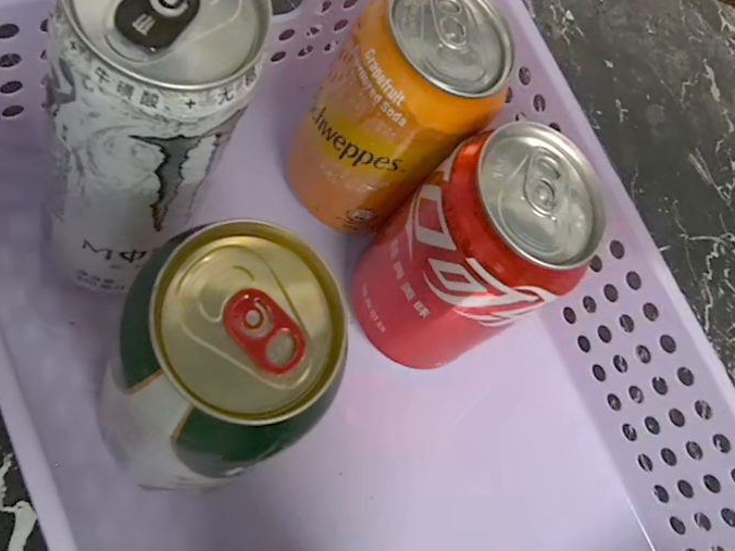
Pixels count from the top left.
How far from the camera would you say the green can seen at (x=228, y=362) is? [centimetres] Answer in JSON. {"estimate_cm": 19.4}
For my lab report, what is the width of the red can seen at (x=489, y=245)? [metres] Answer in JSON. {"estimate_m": 0.061}
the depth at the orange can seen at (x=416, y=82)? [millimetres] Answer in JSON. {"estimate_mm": 263}
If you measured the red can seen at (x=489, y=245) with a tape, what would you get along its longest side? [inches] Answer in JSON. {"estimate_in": 4.7}
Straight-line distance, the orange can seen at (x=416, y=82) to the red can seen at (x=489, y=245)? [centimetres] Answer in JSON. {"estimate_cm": 6.1}
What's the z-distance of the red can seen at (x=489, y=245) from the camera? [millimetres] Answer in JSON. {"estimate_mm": 252}
